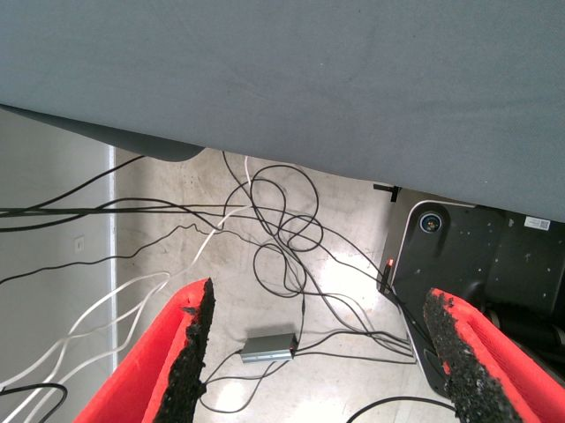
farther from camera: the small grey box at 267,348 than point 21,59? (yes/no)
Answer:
yes
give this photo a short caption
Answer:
gripper above tangled cables on the floor
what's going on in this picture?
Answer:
a gripper with red and black fingers is pointed at a pale floor with tangled black and white cables, a small grey box and a large black object, with a dark grey surface across the top.
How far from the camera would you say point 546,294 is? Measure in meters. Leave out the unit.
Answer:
0.861
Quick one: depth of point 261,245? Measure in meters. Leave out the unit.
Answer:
1.313
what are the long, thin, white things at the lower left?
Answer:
white cables
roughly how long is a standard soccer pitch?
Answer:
about 105 metres
